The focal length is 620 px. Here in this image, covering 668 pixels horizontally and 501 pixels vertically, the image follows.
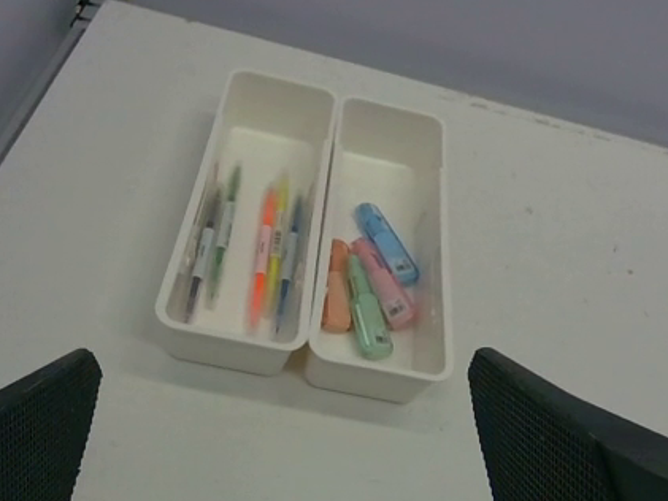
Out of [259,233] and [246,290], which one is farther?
[259,233]

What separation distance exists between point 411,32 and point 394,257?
1.003 ft

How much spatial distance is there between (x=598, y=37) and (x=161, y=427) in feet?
1.931

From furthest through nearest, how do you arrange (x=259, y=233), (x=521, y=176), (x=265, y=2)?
(x=265, y=2), (x=521, y=176), (x=259, y=233)

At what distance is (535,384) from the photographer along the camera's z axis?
0.120 metres

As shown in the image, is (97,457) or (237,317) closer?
(97,457)

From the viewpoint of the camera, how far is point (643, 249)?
61.1 centimetres

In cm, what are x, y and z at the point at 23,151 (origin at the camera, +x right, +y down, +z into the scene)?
(-26.0, -8.3, 51.1)

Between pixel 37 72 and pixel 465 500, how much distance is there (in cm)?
56.0

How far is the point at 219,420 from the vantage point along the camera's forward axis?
408 mm

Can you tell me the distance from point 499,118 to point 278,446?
452 millimetres

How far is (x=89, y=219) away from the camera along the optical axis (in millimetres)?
485

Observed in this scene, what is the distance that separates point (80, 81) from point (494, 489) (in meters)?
0.563

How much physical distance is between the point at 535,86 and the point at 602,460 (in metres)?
0.702

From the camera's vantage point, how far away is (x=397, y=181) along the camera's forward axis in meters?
0.587

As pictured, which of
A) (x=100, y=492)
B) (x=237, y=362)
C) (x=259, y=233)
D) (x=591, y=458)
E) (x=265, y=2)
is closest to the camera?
(x=591, y=458)

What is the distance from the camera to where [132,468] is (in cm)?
37.6

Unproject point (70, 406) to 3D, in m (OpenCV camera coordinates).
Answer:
(-0.057, 0.034, 0.130)

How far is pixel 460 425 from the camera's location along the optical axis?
44.8 centimetres

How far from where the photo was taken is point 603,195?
0.649 meters

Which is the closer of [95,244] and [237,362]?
[237,362]

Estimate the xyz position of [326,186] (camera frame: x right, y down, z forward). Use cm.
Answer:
(-0.7, -4.9, 48.4)

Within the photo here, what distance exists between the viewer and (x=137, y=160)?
534mm
